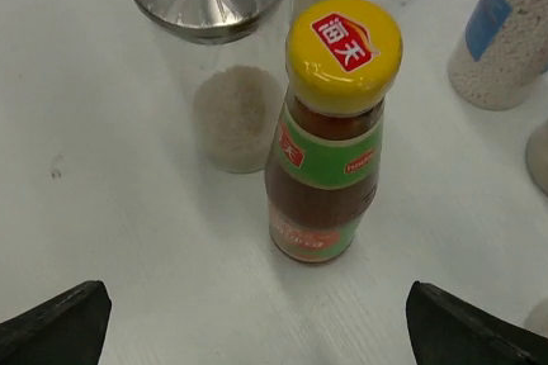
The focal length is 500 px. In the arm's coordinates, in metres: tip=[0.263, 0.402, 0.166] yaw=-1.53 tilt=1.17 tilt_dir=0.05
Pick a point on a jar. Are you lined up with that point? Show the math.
Jar: at (222, 61)
Spot straight below the gripper: (269, 338)
Gap right in the picture ≈ -0.015 m
Gap up in the picture ≈ 0.102 m
Picture right, in the arm's axes = (cos(yaw), sin(yaw)) = (cos(-1.53), sin(-1.53)) = (0.041, -0.999)
Picture up, in the arm's axes = (-sin(yaw), cos(yaw)) = (0.999, 0.041)
Move = gap right × picture right + gap up × picture up = -0.015 × (0.041, -0.999) + 0.102 × (0.999, 0.041) = (0.101, 0.019) m
Goal = tip + move = (0.263, 0.402) + (0.101, 0.019) = (0.364, 0.421) m
Distance to move = √(0.101² + 0.019²) = 0.103 m
Lined up (within 0.02 m)? 0.103 ≥ 0.02, so no
